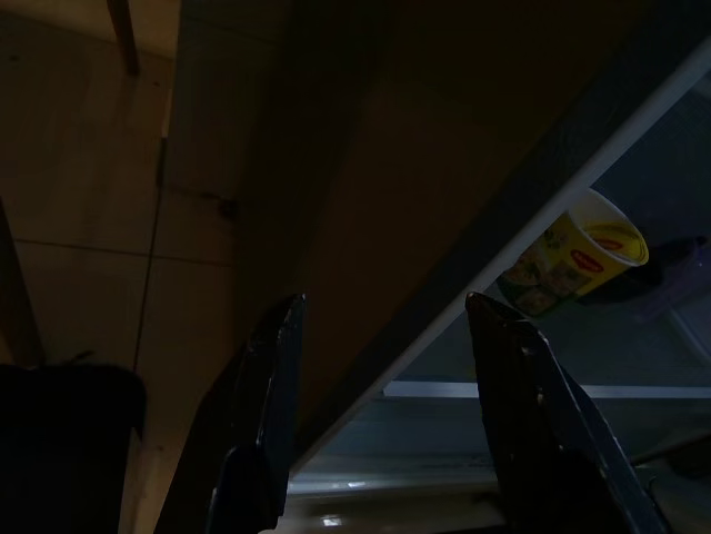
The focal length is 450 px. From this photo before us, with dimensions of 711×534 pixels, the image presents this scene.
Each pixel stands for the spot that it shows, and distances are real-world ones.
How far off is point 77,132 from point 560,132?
3.303 feet

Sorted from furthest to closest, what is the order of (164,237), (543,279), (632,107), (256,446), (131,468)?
(164,237) > (131,468) > (543,279) > (632,107) > (256,446)

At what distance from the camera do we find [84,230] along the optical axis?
2.566 ft

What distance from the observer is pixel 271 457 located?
71 mm

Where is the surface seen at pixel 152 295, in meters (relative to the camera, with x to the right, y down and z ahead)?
(-0.346, 0.052, 0.750)

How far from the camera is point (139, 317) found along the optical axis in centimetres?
71.6

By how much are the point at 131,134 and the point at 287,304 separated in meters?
1.03

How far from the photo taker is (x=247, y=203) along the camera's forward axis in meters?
0.76

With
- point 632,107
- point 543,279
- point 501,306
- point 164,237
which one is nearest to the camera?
point 501,306

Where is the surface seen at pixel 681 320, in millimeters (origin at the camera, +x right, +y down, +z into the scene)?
(430, 76, 599)

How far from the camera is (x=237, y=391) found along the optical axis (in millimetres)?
75

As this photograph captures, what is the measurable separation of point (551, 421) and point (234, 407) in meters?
0.05

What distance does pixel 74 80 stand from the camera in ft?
3.32

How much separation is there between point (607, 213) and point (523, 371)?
394 mm

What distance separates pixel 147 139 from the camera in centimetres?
97.8

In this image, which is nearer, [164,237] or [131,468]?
[131,468]

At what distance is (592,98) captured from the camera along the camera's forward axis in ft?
0.48

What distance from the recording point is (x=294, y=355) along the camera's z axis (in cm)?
9.4

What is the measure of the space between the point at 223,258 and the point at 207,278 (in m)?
0.06

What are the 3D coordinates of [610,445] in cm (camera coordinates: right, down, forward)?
(3.7, 2.7, 6.6)

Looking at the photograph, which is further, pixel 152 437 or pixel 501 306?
pixel 152 437

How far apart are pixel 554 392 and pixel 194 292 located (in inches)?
30.60

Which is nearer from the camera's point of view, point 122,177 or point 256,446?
point 256,446
